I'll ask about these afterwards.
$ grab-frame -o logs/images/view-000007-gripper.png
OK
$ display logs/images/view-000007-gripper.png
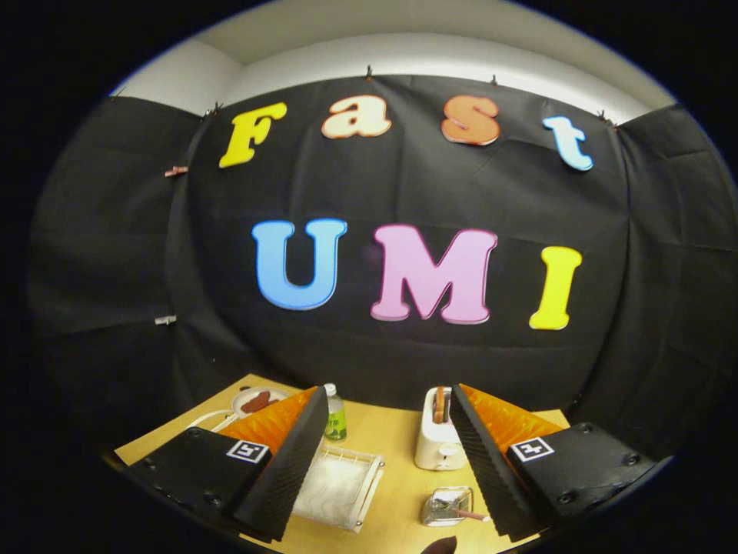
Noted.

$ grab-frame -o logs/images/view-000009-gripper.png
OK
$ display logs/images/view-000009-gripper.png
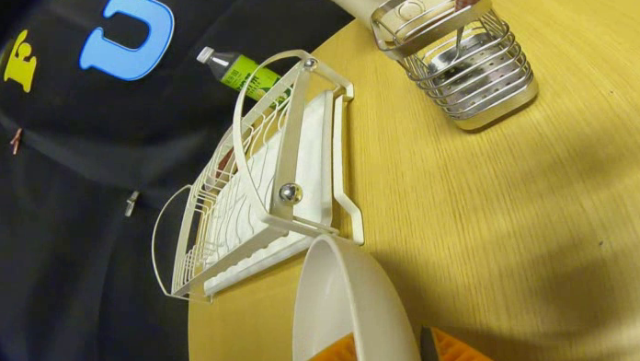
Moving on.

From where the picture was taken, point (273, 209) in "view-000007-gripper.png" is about 78 cm away.
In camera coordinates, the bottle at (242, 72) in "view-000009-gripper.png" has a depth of 47 cm.
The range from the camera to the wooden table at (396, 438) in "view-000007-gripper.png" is 53 cm.
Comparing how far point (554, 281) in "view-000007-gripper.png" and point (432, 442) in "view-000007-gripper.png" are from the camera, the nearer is point (432, 442) in "view-000007-gripper.png".
